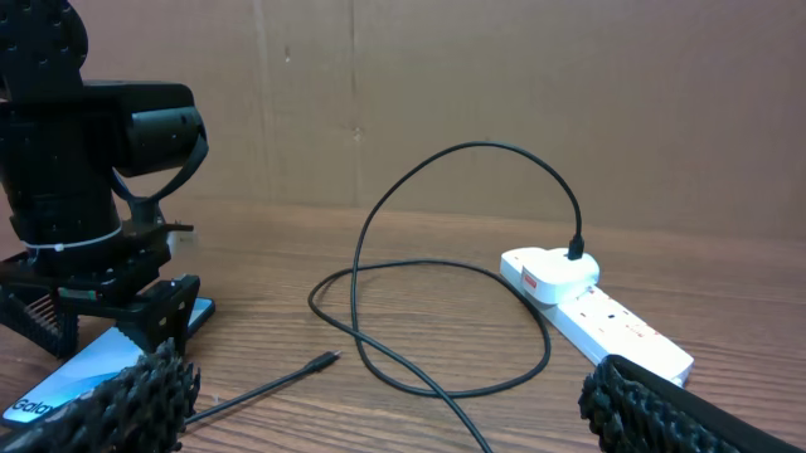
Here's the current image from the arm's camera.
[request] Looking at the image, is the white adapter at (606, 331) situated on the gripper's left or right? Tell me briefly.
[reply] From what I can see, right.
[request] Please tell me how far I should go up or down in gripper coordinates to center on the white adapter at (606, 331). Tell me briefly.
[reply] You'd move 15.3 centimetres down.
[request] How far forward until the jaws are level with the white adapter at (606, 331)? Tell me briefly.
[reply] Roughly 20.4 centimetres ahead of the tips.
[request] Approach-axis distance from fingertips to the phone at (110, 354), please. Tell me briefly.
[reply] Approximately 19.4 centimetres.
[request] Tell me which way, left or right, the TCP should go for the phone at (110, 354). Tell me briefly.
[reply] Confirmed: left.
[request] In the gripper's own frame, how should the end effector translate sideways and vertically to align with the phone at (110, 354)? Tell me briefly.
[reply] Go 24.7 centimetres left and 17.2 centimetres down.
